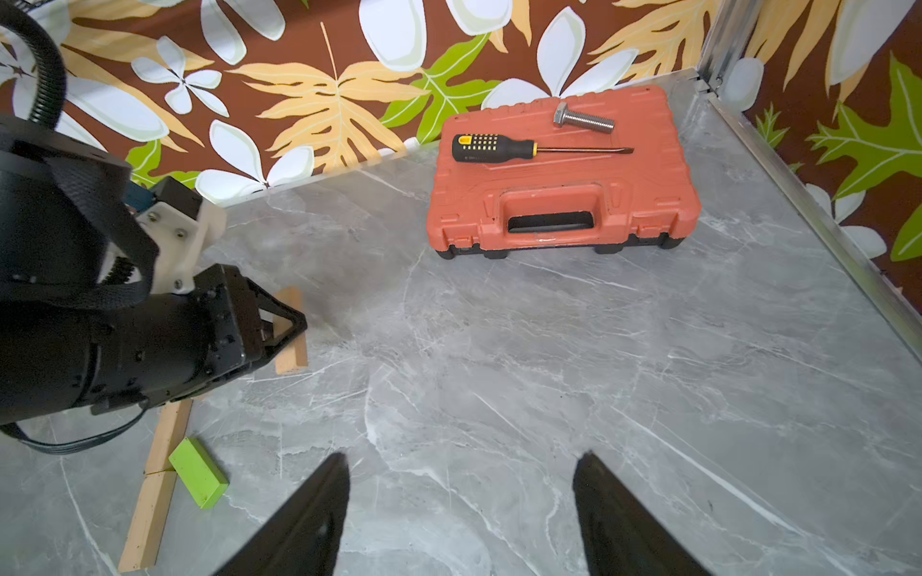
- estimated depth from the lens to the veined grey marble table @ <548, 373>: 31.1 centimeters.
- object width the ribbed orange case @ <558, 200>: 26.0 centimeters.
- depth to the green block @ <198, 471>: 32.7 centimeters.
